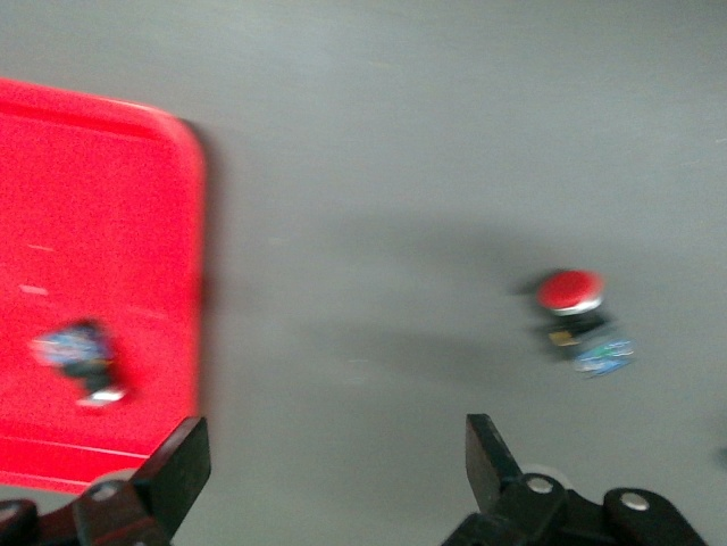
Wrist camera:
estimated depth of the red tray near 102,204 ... 32.5 cm
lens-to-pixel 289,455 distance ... 40.1 cm
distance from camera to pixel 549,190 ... 31.6 cm
